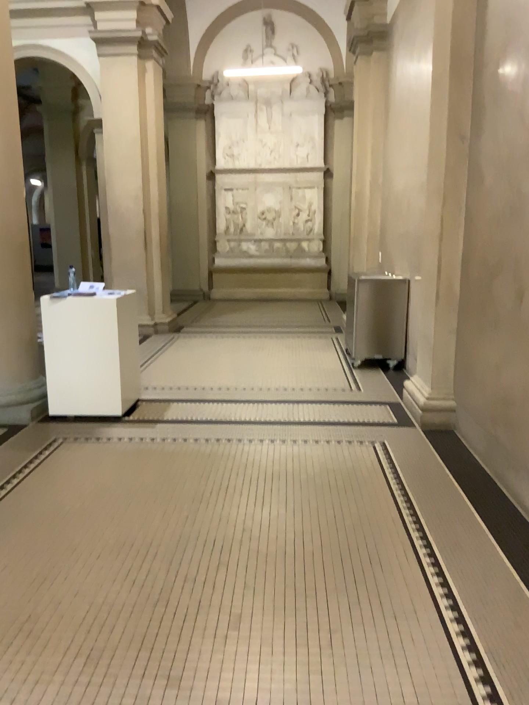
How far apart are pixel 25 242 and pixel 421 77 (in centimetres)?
355

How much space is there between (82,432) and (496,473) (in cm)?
295

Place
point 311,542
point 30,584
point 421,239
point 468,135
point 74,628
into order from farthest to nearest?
1. point 421,239
2. point 468,135
3. point 311,542
4. point 30,584
5. point 74,628

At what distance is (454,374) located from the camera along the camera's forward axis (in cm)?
452

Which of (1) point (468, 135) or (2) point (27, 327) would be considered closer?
(1) point (468, 135)

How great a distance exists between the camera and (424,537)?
291cm

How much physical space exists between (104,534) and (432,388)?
2.82 metres

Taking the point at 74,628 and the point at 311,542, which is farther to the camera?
the point at 311,542

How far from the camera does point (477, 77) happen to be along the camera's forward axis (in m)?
4.03

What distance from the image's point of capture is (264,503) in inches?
129

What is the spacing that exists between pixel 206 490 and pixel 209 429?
1.16 meters

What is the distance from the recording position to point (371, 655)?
2100mm

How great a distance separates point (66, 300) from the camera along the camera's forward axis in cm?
466

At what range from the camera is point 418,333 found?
15.6ft

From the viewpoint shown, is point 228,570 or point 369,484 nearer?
point 228,570

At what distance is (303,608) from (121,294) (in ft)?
10.2

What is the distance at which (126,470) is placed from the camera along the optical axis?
3.73 metres

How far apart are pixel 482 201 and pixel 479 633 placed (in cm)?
271

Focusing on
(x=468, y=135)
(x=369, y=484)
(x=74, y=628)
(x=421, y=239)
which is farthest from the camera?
(x=421, y=239)

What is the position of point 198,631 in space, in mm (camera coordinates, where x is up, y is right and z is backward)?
(-1086, -247, -2236)

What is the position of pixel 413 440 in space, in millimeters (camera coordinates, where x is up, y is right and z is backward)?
(-705, 1102, -4328)

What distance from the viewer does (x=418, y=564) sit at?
2672 mm

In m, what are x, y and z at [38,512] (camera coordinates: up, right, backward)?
(-0.90, -1.21, -3.18)
